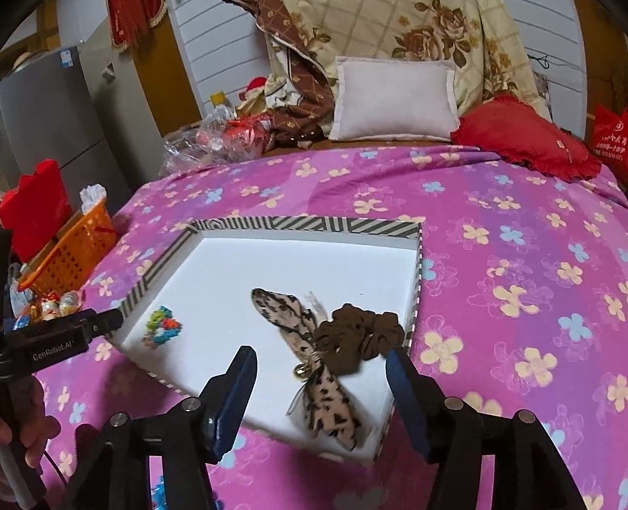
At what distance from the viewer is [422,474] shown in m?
0.116

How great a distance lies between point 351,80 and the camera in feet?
2.529

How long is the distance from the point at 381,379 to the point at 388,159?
0.421 meters

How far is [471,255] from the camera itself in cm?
25.8

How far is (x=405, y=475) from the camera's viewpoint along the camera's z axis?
0.391 feet

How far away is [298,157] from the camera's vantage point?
61.6 centimetres

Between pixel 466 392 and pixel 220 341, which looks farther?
pixel 220 341

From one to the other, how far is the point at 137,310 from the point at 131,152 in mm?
1639

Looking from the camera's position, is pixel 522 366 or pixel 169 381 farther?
pixel 169 381

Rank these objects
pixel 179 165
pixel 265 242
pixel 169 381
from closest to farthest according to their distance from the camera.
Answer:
pixel 169 381 < pixel 265 242 < pixel 179 165

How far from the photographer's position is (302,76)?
2.500 ft

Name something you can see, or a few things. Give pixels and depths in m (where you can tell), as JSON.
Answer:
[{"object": "leopard-print fabric bow", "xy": [328, 388], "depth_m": 0.151}, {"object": "shallow tray", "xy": [306, 224], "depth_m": 0.314}, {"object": "plain white pillow", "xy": [394, 101], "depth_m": 0.691}, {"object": "frilled red cushion", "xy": [525, 137]}, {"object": "dark brown ruffled scrunchie", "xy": [360, 339], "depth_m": 0.179}]

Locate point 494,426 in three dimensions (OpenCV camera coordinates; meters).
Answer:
(0.060, 0.054, 0.057)

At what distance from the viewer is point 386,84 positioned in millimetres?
710

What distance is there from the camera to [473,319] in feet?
0.651

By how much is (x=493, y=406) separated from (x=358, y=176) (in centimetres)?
36.8

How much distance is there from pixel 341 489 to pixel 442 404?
0.392ft

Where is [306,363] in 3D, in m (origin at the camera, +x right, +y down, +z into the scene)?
(-0.006, 0.082, 0.186)
